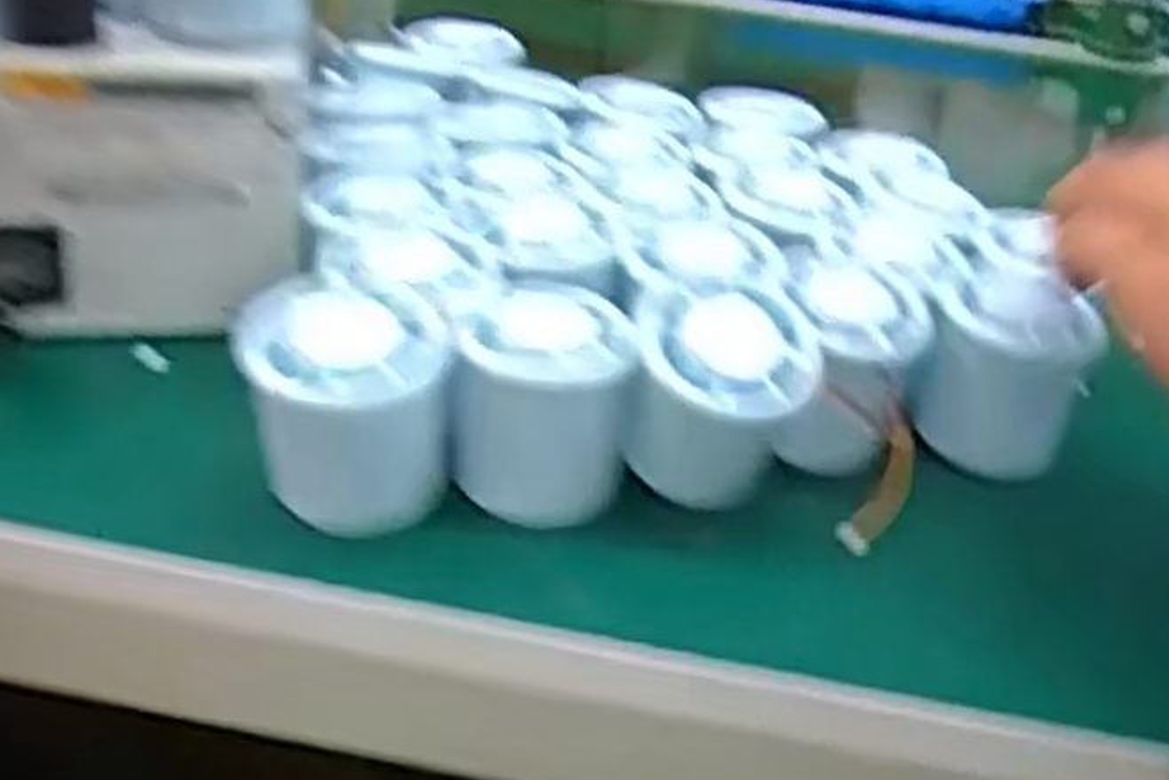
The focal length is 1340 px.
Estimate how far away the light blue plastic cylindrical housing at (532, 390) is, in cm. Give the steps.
Opposite edges: (543, 283), (543, 528)
True span ≈ 7.9 cm
Apparent span = 528 - 283 = 245 px
Distance from the camera = focal length * true span / apparent span = 1340 * 7.9 / 245 = 43.2 cm
